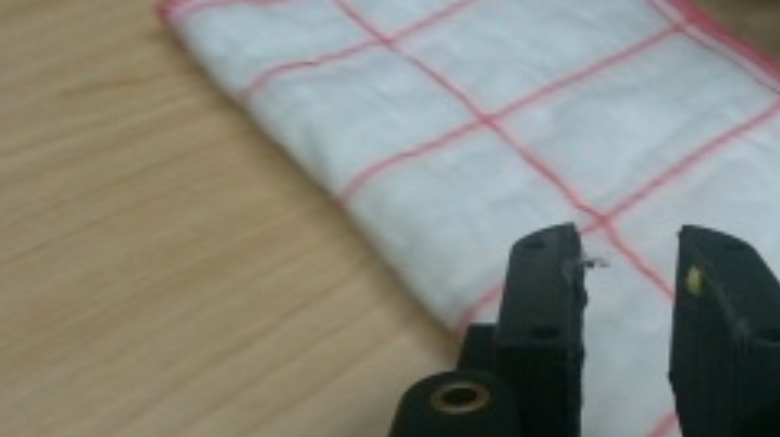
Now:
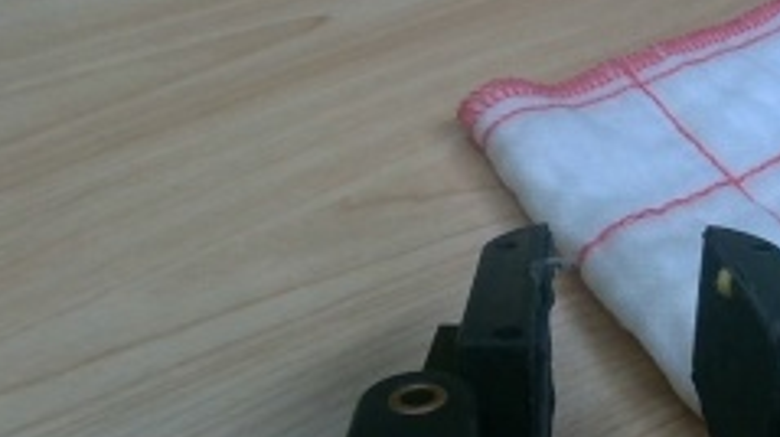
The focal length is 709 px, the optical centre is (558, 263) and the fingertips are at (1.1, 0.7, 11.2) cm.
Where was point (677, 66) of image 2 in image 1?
out of view
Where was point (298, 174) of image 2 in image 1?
[26, 75]
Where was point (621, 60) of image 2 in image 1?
out of view
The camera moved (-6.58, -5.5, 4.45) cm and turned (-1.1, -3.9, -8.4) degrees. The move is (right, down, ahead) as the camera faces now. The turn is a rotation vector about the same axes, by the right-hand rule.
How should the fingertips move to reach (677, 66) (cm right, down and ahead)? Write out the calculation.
In image 1: out of view, so can't triangulate
Depth by eye ≈ 18.1 cm
Right of the camera = (x − centre x) × depth / focal length = (677 − 558) × 18.1 / 709 = 3.0 cm
Down from the camera = (y − centre y) × depth / focal length = (66 − 263) × 18.1 / 709 = -5.0 cm
Offset = (right, down, depth) − fingertips = (3.0, -5.0, 18.1) − (1.1, 0.7, 11.2) = (1.9, -5.7, 6.9) cm
Would closing now pinch that exact spot? no
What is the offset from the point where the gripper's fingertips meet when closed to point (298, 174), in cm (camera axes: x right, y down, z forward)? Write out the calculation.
In image 1: (26, 75)
Lens distortion: small
Corrected for the turn = (26, 75) rotated by (1.1, 3.9, 8.4) degrees = (127, 0)
Shift in y = 0 − 174 = -174 px
Pixels from centre = 0 − 263 = -263 px
Depth = (focal length × move down − pixels from centre × move ahead) / shift = (709 × (-5.5) − (-263) × 4.45) / (-174) = (-3899.5 − (-1170.35)) / (-174) = -2729.15 / (-174) = 15.7 cm
Right of the camera = (x − centre x) × depth / focal length = (298 − 558) × 15.7 / 709 = -5.8 cm
Down from the camera = (y − centre y) × depth / focal length = (174 − 263) × 15.7 / 709 = -2.0 cm
Offset = (right, down, depth) − fingertips = (-5.8, -2.0, 15.7) − (1.1, 0.7, 11.2) = (-6.9, -2.7, 4.5) cm
Would closing now pinch that exact spot? no
